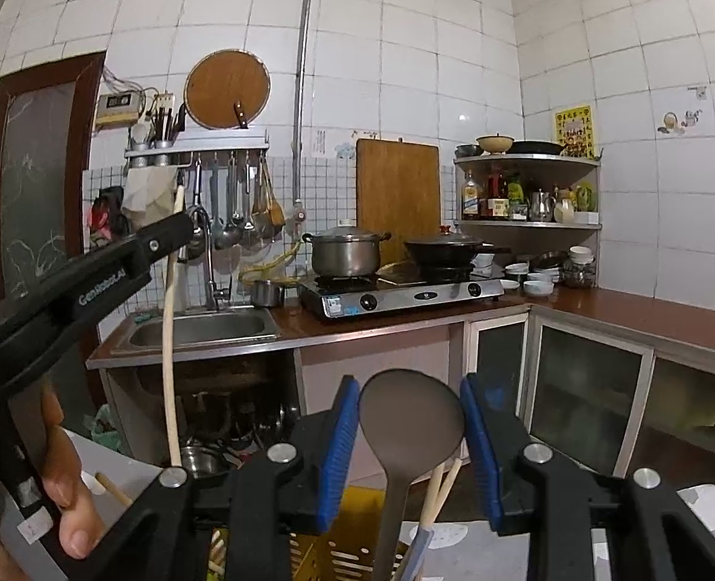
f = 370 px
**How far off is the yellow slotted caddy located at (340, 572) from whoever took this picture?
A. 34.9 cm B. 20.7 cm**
B.

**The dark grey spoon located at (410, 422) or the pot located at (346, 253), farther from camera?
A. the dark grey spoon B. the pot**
B.

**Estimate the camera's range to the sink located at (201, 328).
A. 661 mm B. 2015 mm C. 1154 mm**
C.

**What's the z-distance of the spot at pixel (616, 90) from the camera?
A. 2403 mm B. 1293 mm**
B.

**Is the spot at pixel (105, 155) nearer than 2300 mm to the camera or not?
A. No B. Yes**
B.

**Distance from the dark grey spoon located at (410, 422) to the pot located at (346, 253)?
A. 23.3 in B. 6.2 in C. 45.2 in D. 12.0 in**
C.

